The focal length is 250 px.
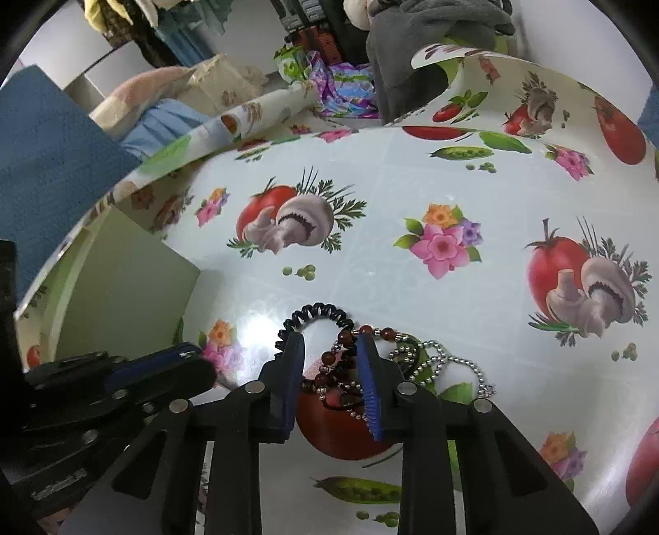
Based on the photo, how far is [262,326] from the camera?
0.552ft

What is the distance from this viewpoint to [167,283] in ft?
0.616

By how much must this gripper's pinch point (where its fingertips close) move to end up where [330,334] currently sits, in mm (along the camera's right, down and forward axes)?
(1, 0, 22)

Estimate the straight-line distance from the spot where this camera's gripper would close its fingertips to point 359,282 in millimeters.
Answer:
49

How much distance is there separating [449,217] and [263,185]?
17.5 centimetres

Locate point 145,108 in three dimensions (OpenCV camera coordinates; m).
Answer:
(-0.384, -0.353, 0.342)

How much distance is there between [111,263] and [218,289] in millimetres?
95

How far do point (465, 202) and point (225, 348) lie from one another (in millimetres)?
203

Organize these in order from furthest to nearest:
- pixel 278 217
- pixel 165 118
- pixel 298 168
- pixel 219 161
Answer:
pixel 165 118
pixel 219 161
pixel 298 168
pixel 278 217

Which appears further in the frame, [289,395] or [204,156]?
[204,156]

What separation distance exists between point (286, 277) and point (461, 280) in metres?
0.118

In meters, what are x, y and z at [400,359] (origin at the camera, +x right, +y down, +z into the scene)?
(0.041, 0.047, 0.130)

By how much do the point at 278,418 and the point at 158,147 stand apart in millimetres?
547

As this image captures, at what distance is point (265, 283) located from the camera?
18.3 centimetres

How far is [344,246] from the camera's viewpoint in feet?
0.575

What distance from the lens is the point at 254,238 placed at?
20.7 cm

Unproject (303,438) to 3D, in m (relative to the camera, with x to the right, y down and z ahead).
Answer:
(-0.014, 0.097, 0.128)

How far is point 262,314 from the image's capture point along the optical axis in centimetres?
17.3

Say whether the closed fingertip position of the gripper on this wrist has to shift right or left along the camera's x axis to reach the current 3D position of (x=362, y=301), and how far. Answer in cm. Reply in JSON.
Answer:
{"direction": "right", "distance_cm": 2.1}

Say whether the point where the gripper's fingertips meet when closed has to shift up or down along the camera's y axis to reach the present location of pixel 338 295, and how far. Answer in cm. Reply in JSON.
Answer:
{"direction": "up", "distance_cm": 2.3}

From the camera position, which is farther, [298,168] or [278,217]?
[298,168]

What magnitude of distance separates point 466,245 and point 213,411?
16.2 cm

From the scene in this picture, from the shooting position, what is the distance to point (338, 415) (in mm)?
128

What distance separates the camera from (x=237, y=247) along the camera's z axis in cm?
21.2

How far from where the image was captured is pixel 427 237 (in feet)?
0.517

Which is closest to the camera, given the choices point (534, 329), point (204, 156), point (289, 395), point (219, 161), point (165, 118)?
point (289, 395)

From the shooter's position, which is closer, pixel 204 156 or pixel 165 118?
pixel 204 156
